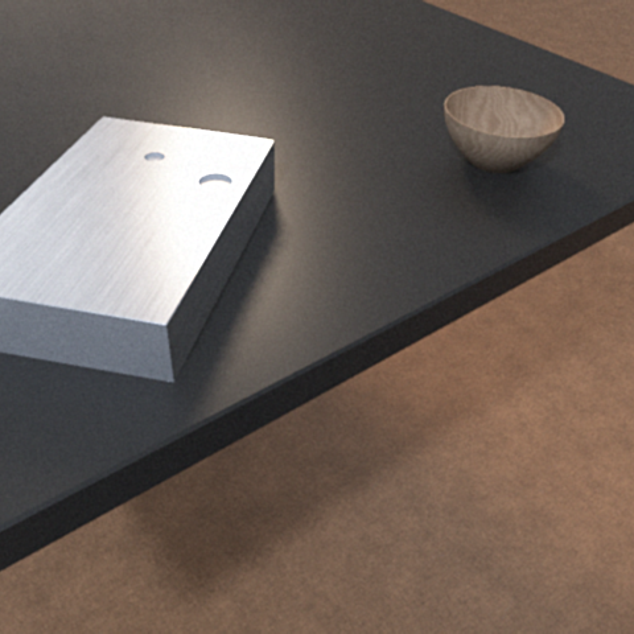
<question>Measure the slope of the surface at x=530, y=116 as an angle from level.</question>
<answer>65°</answer>
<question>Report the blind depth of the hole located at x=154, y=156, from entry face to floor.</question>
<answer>0.3 cm</answer>
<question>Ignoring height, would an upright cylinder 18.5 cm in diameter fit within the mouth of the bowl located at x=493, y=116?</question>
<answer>Nope</answer>
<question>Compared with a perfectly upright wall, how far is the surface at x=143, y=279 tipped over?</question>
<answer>90°</answer>
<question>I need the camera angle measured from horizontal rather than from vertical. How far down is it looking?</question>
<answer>40°</answer>
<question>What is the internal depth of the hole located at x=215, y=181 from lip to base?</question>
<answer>0.5 cm</answer>
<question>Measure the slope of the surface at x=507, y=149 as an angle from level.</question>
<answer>71°</answer>
